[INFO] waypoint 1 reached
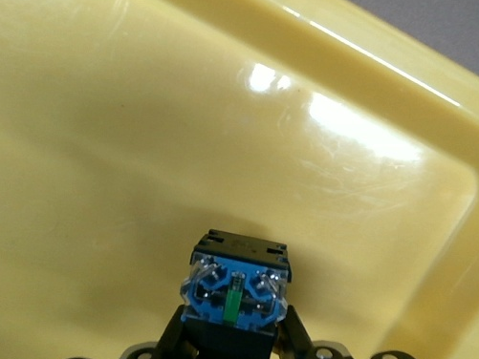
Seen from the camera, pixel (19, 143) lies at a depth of 163 millimetres.
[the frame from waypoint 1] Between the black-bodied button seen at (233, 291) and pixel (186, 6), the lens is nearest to the black-bodied button seen at (233, 291).
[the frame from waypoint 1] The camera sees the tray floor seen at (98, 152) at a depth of 162 millimetres.
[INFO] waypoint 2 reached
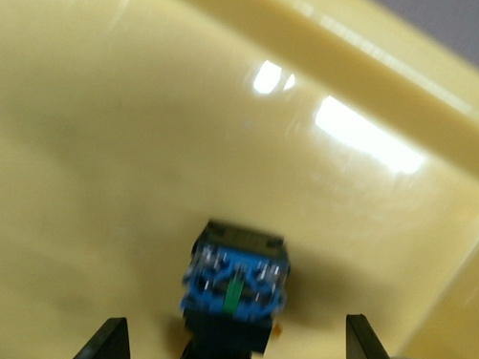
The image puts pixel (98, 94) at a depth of 145 millimetres.
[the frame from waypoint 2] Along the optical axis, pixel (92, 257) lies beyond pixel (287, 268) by 31 millimetres.
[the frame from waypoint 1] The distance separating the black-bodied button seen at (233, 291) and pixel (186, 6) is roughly 108 millimetres.
